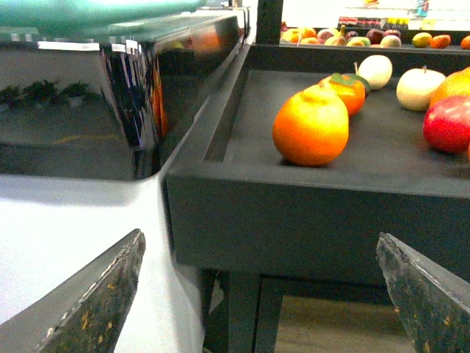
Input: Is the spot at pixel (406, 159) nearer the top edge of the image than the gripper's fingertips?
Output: Yes.
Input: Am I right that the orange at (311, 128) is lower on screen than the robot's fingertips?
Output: No.
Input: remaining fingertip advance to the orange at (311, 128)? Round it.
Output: About 0.21 m.
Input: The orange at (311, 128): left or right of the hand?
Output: Right.
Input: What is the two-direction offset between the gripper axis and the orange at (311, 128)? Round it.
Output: Right by 0.07 m, down by 0.04 m.
